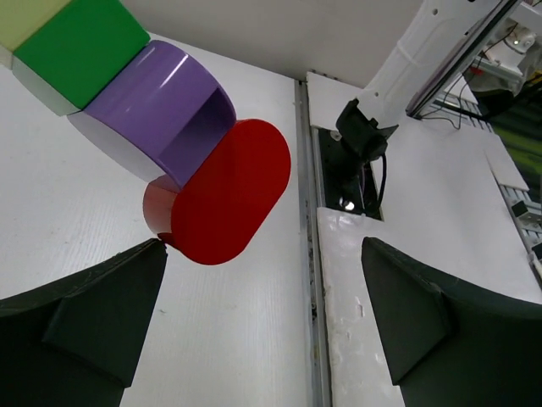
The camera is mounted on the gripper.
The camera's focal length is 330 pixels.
### From the camera's view, is it false that the green brick at (91, 40) is to the left of the gripper?
no

### Scanning the photo from top to bottom, do you reach the purple rounded brick at (163, 114) after the green brick at (91, 40)?
yes

### Does a band rising from the image's bottom edge touch the purple rounded brick at (163, 114) before it touches the green brick at (91, 40)?
yes

